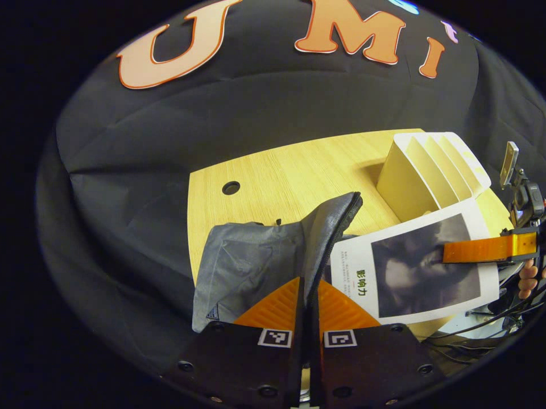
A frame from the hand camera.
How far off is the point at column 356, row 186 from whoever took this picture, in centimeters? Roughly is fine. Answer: The point at column 356, row 186 sits about 50cm away.
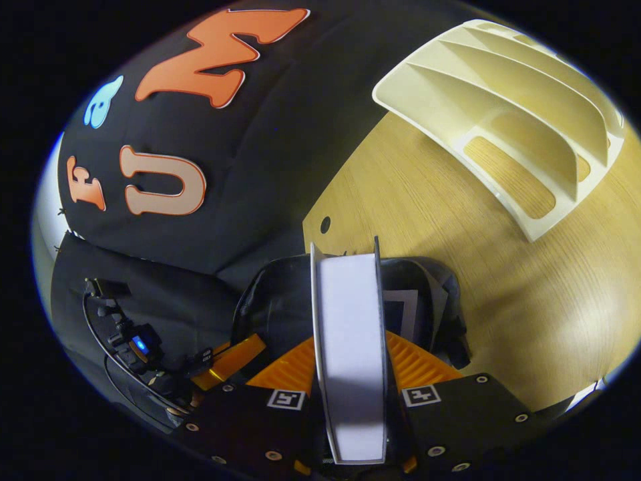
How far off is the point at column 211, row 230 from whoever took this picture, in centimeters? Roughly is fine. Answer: The point at column 211, row 230 sits about 76cm away.
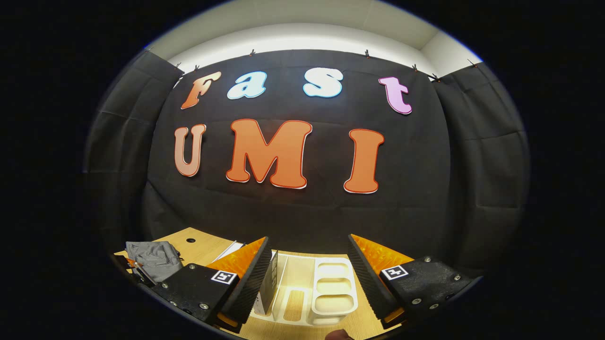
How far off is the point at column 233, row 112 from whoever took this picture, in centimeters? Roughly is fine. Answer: The point at column 233, row 112 sits about 64cm away.
